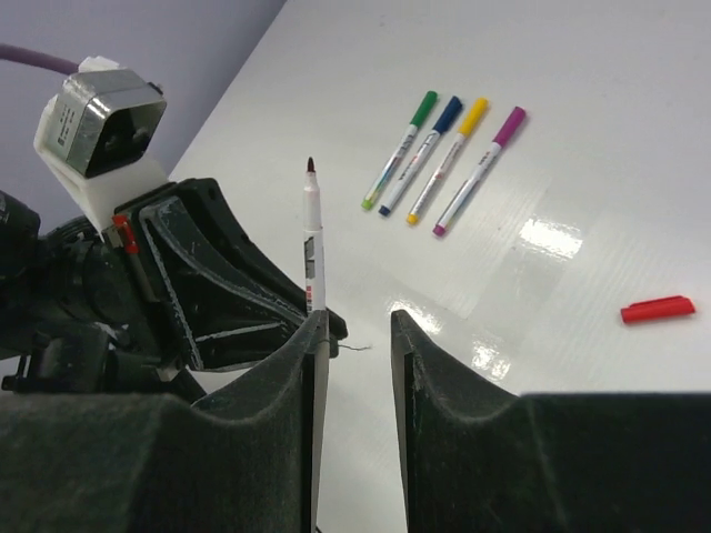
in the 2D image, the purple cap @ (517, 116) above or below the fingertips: above
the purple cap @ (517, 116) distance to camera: 0.395 metres
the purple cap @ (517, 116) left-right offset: right: 0.142 metres
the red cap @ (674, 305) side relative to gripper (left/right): right
